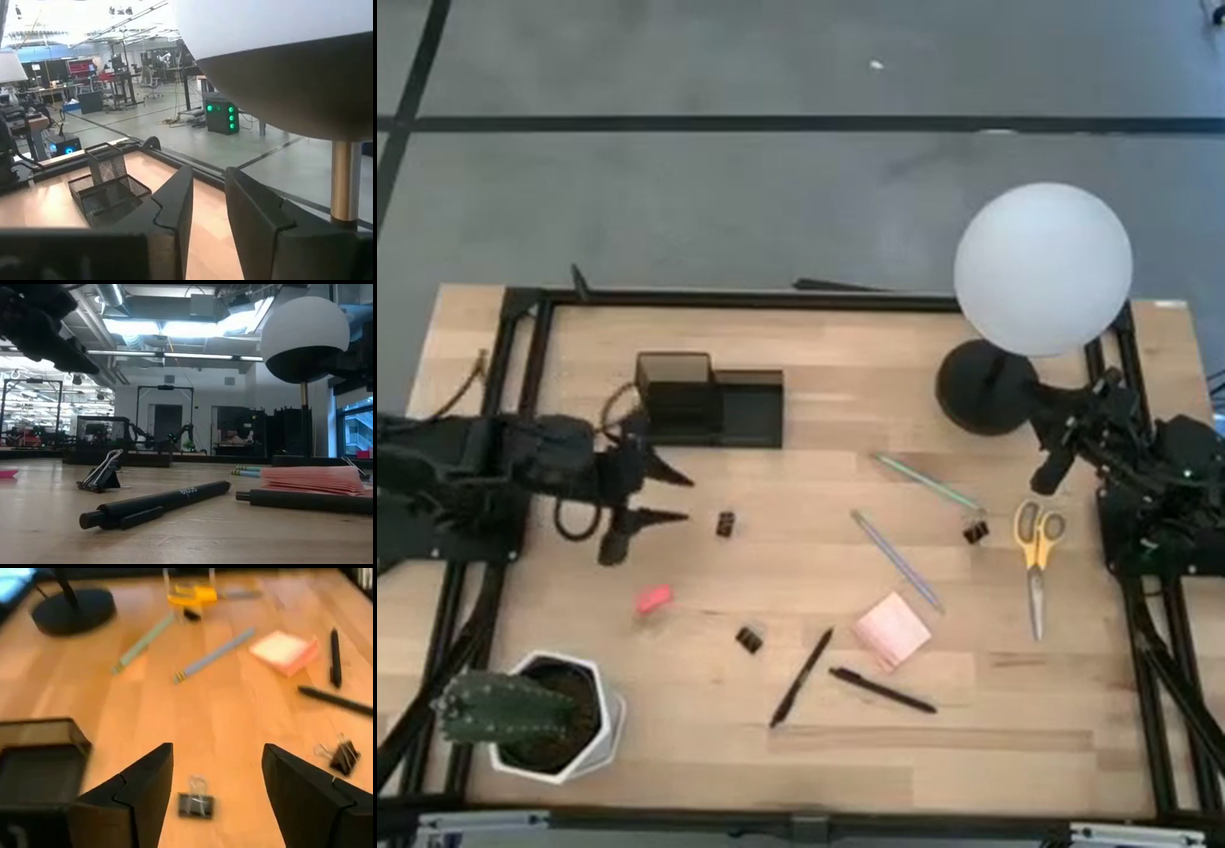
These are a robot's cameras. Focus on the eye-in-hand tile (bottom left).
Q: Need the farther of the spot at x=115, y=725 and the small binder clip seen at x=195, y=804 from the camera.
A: the spot at x=115, y=725
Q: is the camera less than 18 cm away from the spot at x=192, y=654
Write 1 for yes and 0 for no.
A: 0
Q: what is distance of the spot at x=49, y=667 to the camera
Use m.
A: approximately 0.395 m
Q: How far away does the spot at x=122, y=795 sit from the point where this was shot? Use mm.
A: approximately 63 mm
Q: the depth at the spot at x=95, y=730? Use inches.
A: approximately 12.2 in
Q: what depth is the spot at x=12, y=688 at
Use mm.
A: approximately 369 mm
